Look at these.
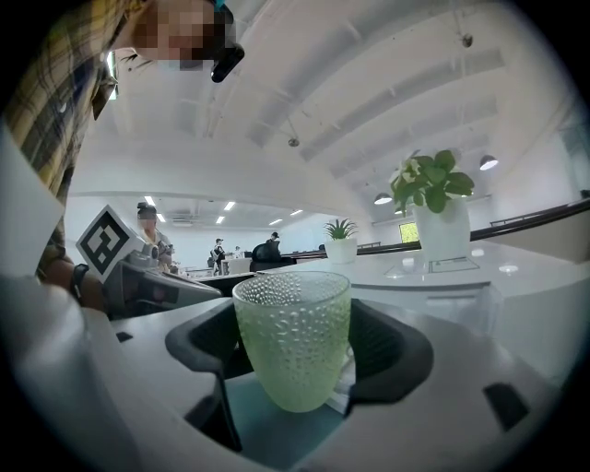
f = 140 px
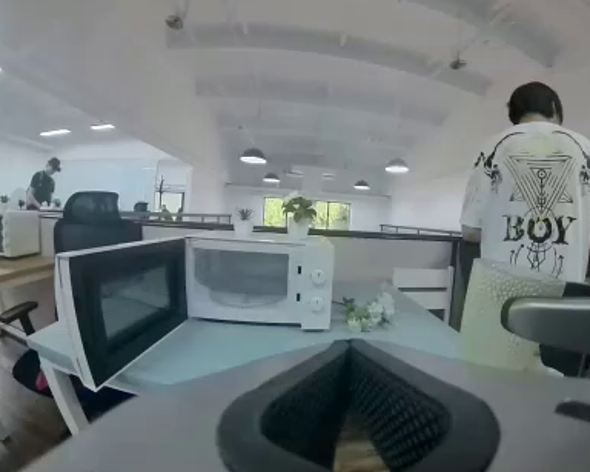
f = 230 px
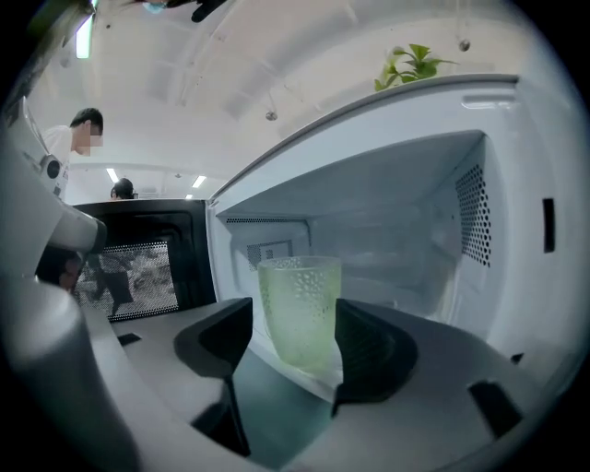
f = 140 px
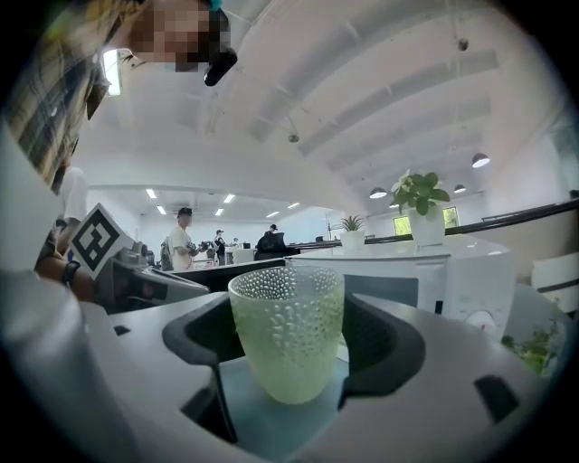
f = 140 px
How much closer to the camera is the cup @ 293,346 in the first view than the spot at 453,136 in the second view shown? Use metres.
3.54 m

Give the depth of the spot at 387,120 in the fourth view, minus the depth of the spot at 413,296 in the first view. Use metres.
2.14 m

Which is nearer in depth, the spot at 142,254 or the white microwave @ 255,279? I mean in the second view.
the spot at 142,254

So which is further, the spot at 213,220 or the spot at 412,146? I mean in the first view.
the spot at 213,220

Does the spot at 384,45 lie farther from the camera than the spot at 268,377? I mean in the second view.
yes

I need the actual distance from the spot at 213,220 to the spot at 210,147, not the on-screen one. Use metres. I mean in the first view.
approx. 3.21 m

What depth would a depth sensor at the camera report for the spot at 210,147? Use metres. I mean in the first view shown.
approx. 2.30 m

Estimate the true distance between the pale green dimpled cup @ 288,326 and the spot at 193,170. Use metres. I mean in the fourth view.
approx. 3.00 m

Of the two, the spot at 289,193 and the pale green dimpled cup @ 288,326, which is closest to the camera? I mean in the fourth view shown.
the pale green dimpled cup @ 288,326

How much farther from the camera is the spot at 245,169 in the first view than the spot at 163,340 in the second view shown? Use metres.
2.19 m

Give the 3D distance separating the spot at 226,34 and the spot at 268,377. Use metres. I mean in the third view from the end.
approx. 4.07 m

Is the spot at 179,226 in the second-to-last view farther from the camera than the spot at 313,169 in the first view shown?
no

